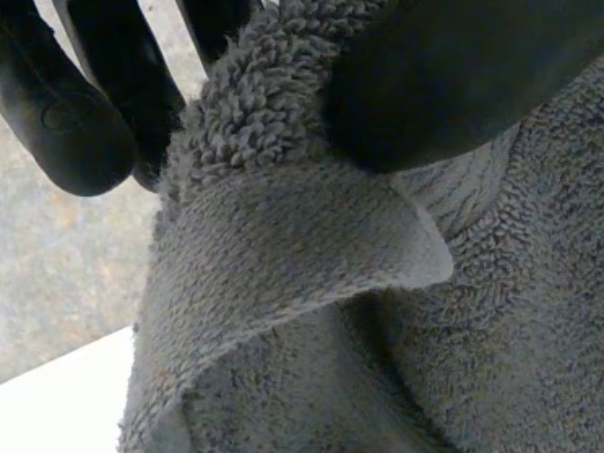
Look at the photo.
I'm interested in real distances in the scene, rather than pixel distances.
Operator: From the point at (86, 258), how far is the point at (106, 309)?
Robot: 63 mm
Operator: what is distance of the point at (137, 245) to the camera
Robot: 716 mm
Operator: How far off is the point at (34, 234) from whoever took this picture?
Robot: 680 mm
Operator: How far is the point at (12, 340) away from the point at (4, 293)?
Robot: 54 mm
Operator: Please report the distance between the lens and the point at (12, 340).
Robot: 692 mm
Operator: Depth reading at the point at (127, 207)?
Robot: 705 mm
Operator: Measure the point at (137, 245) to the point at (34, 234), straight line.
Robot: 111 mm
